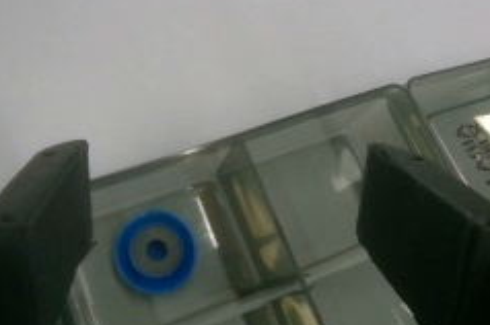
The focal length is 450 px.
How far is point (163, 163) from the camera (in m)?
0.142
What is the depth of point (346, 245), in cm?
17.9
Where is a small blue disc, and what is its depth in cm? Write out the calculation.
Pixel: (157, 258)
Edges: (155, 210), (155, 293)
Apparent span = 293 − 210 = 83 px
Physical span ≈ 2.9 cm
Depth = focal length × physical span ÷ apparent span = 450 × 2.9 ÷ 83 = 15.7 cm
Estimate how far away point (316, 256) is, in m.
0.176
